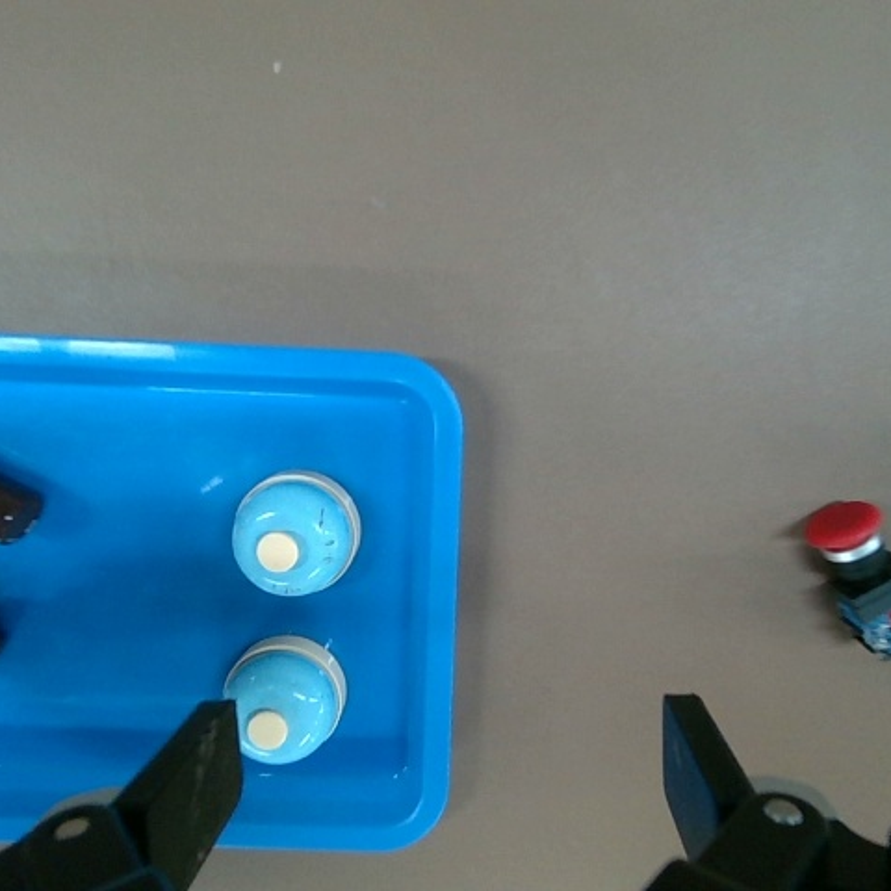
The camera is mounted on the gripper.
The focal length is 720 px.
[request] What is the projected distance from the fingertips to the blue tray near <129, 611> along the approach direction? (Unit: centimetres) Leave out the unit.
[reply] 22.0
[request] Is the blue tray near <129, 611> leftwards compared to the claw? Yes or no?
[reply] yes
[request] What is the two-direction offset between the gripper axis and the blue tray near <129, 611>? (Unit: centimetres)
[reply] 18.7 to the left and 5.4 down
